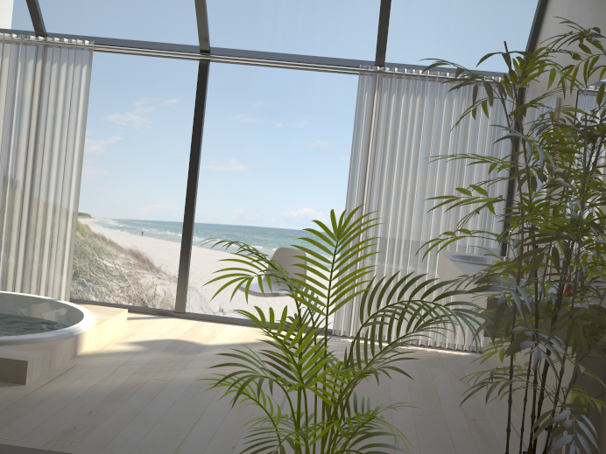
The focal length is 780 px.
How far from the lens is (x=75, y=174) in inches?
240

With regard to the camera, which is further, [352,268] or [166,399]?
[352,268]

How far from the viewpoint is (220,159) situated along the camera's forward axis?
640 inches

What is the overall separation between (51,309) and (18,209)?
1.08 metres

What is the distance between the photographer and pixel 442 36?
15.8 m

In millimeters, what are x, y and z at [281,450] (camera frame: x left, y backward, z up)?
(58, -2117, -601)

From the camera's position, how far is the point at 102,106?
50.9 feet

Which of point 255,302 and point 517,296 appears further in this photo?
point 255,302

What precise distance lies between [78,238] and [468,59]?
342 inches

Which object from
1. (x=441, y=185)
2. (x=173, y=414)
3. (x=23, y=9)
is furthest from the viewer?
(x=23, y=9)

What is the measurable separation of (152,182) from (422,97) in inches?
431

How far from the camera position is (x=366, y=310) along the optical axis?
599 cm

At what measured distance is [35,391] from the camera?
3.94 m

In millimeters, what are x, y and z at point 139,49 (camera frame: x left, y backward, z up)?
(1268, -5962, 1380)

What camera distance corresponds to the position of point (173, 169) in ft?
52.8

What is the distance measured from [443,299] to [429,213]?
2.20 feet

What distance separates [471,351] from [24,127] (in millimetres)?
3906

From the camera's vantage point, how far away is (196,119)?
609 centimetres

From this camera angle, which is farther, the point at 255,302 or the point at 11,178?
the point at 255,302

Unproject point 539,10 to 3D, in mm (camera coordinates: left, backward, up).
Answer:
(-1651, -5362, 1519)

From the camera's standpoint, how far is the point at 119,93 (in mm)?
15615

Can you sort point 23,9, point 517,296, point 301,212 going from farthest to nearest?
point 301,212, point 23,9, point 517,296

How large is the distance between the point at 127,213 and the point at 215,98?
3002mm
